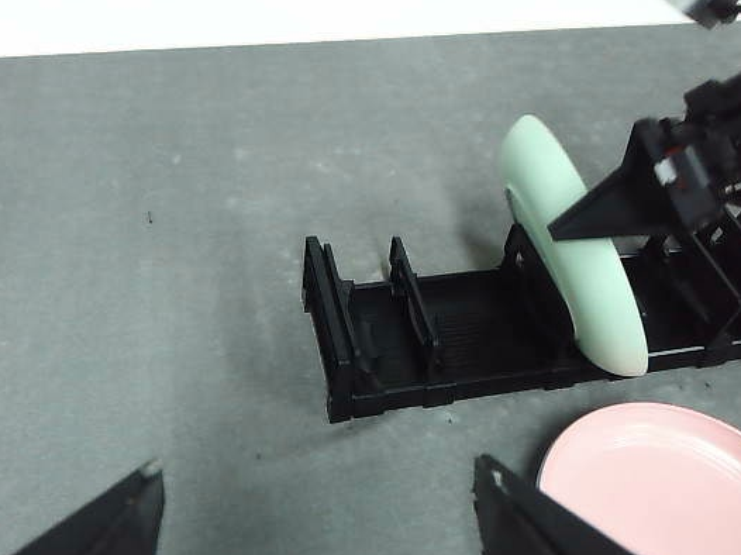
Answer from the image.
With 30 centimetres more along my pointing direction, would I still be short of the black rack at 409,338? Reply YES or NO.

YES

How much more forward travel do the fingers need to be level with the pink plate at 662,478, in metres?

~0.281 metres

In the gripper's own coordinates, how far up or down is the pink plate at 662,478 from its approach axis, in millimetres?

Down 189 millimetres

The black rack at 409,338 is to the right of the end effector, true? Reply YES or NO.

YES

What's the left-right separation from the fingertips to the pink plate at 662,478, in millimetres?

Right 240 millimetres

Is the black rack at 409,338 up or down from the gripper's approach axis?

Down

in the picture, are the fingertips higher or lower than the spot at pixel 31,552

Higher

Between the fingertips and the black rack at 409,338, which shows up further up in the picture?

The black rack at 409,338

